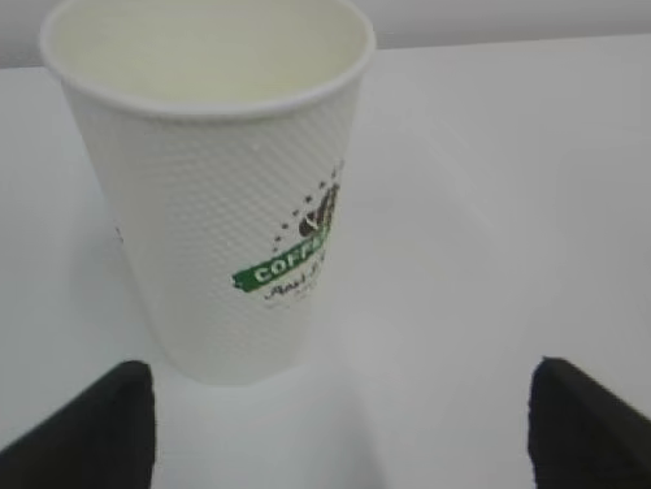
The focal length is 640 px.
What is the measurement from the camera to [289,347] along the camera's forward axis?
8.81 inches

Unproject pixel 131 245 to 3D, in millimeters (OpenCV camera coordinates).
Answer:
(-56, 0, 187)

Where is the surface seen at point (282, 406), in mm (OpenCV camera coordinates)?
(-15, 55, 220)

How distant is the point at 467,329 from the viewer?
0.250 meters

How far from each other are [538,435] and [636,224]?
22.6cm

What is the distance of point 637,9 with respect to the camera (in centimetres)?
49.6

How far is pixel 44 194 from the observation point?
0.992 ft

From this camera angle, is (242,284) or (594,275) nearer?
(242,284)

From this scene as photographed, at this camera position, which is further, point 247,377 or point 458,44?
point 458,44

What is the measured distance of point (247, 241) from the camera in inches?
6.76

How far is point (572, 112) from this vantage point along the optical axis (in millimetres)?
385

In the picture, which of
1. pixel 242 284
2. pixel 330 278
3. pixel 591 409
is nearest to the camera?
pixel 591 409

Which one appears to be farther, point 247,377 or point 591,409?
point 247,377

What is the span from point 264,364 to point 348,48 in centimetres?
10.8

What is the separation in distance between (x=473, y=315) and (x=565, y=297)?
4.2 centimetres

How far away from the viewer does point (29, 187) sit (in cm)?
30.5

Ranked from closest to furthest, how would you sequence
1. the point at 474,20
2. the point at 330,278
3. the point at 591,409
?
1. the point at 591,409
2. the point at 330,278
3. the point at 474,20

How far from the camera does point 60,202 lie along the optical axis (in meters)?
0.298

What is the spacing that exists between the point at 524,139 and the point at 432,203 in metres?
0.086

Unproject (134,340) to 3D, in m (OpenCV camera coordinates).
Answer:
(-0.071, 0.035, 0.239)

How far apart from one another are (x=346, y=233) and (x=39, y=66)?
0.261 metres

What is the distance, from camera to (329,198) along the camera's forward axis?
0.604 feet

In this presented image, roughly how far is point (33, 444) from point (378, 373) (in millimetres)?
156
